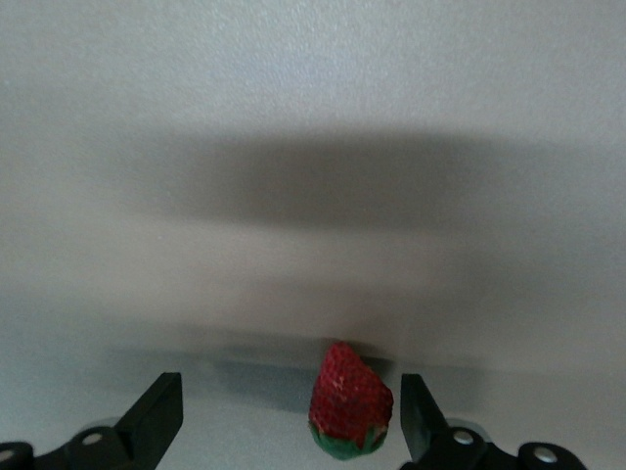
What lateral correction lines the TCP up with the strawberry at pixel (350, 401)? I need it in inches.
right: 0.9 in

